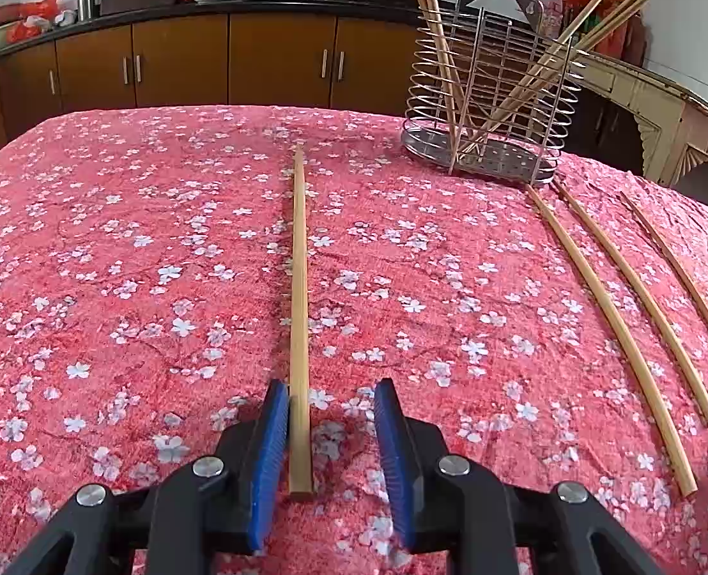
straight-line distance the spot at (105, 322) to the long bamboo chopstick at pixel (298, 287)	86 mm
straight-line distance the red floral tablecloth at pixel (78, 261) to the spot at (477, 354)	200 mm
straight-line distance the spot at (412, 335) to the spot at (178, 157)	233 mm
straight-line distance the spot at (471, 162) to the spot at (503, 446)	239 mm
